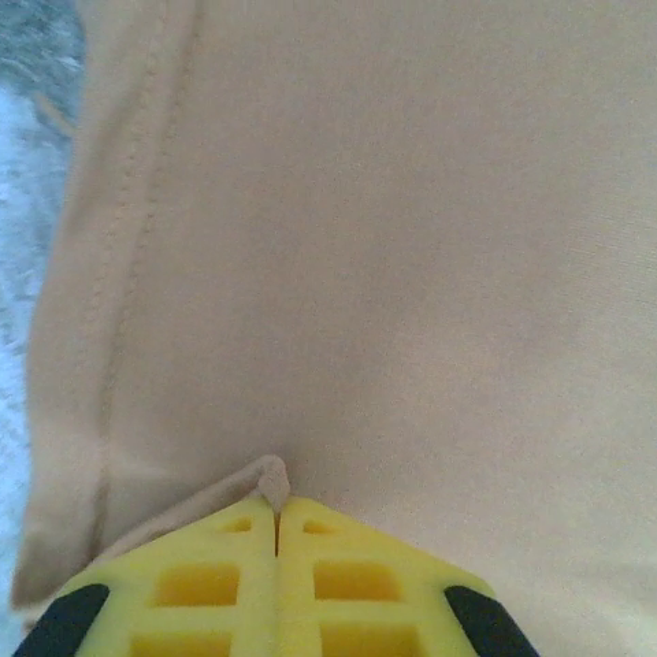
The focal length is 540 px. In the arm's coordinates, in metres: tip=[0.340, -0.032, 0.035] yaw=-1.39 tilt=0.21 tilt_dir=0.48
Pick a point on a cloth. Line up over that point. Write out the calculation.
Cloth: pixel (378, 242)
Spot straight below the gripper: (281, 477)
Error right in the image ≈ 0.018 m
Error up in the image ≈ 0.049 m
Image right, in the arm's axes = (cos(yaw), sin(yaw)) = (cos(-1.39), sin(-1.39)) = (0.180, -0.984)
Image up, in the arm's axes = (-sin(yaw), cos(yaw)) = (0.984, 0.180)
Move = error right · image right + error up · image up = 0.018 · (0.180, -0.984) + 0.049 · (0.984, 0.180) = (0.051, -0.009) m
New position = tip + move = (0.340, -0.032) + (0.051, -0.009) = (0.391, -0.041) m
Distance to move = √(0.051² + (-0.009)²) = 0.052 m
Already lined up (within 0.02 m)? 0.052 ≥ 0.02, so no
